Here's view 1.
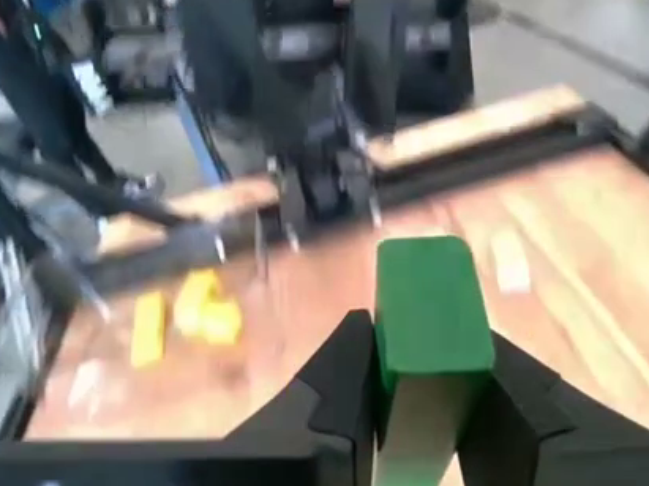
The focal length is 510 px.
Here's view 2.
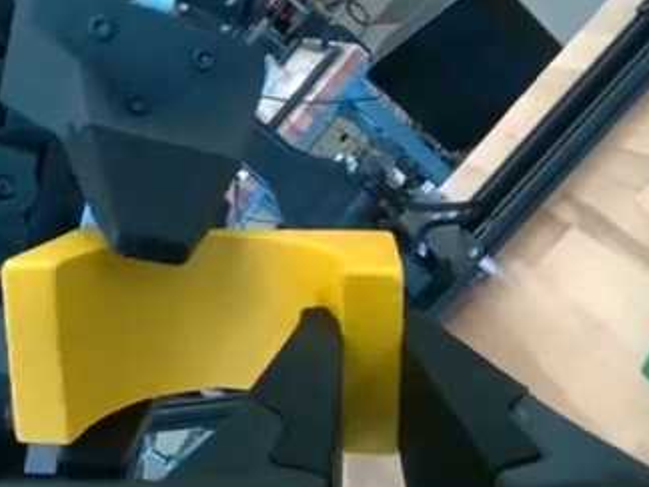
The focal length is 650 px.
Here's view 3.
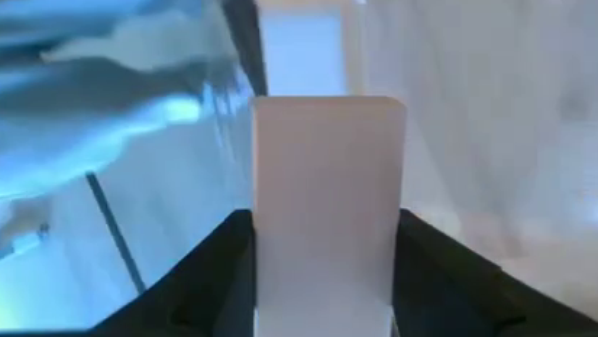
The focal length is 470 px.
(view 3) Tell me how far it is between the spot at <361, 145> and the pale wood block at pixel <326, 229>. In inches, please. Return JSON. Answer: {"result_in": 0.7}
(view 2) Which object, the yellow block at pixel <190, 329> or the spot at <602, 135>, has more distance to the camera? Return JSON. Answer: {"result": "spot at <602, 135>"}
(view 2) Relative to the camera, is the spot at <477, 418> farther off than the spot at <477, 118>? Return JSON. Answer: {"result": false}
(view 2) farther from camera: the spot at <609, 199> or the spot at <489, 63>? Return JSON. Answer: {"result": "spot at <489, 63>"}
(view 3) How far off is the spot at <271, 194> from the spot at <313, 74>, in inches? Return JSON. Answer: {"result_in": 8.2}
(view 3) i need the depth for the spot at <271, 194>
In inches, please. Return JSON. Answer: {"result_in": 3.5}
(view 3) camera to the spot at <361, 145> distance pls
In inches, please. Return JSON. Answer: {"result_in": 3.4}
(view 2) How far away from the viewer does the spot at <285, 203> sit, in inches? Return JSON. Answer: {"result_in": 22.1}
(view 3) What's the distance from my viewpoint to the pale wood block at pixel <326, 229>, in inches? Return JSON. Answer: {"result_in": 3.5}
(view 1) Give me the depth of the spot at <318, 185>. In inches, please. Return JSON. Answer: {"result_in": 24.4}
